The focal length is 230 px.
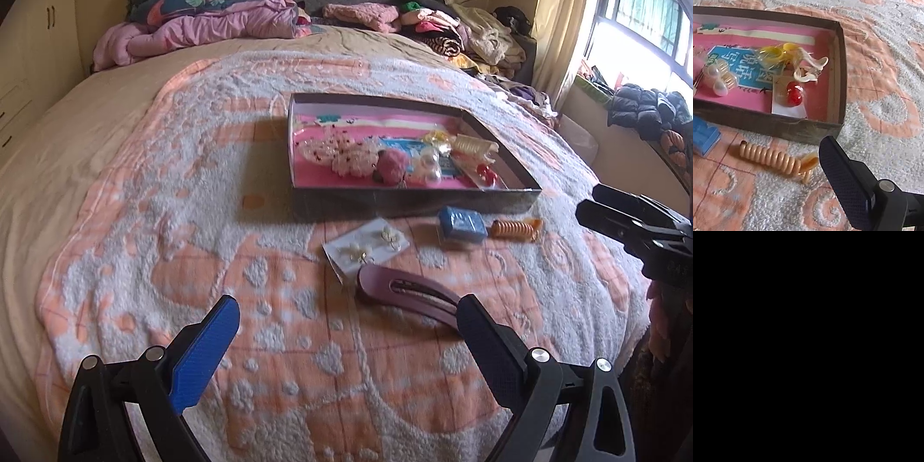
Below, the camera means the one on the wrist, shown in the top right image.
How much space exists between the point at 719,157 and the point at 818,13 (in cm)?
36.6

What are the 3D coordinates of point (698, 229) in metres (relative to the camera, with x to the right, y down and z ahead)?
(-0.090, 0.110, 0.171)

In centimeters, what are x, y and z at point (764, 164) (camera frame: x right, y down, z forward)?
(-4.1, 4.8, 21.7)

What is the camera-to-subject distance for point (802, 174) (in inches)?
8.77

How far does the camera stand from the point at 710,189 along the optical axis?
0.198m

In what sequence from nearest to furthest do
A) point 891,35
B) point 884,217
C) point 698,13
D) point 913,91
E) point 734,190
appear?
1. point 884,217
2. point 734,190
3. point 913,91
4. point 698,13
5. point 891,35

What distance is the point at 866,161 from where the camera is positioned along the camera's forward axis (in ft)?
0.773

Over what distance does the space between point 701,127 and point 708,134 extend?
0.034 feet

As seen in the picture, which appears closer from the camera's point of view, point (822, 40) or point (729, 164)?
point (729, 164)

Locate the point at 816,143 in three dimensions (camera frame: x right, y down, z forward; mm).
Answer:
(9, 30, 245)

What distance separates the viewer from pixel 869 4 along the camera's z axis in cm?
53.7

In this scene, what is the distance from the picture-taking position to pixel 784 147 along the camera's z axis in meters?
0.240

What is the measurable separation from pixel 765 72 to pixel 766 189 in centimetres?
16.3

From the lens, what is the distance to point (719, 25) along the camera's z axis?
37.6cm

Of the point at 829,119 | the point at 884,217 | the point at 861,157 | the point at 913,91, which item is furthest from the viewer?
the point at 913,91

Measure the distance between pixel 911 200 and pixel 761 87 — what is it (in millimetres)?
243

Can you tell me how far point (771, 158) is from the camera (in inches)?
8.48

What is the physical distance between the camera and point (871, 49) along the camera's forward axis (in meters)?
0.386

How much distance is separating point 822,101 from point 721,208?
173 millimetres

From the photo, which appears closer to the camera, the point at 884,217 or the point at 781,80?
the point at 884,217

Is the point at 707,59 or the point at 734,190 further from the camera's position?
the point at 707,59

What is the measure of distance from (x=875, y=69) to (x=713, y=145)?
26.1 cm

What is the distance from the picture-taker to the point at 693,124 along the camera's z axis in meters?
0.205
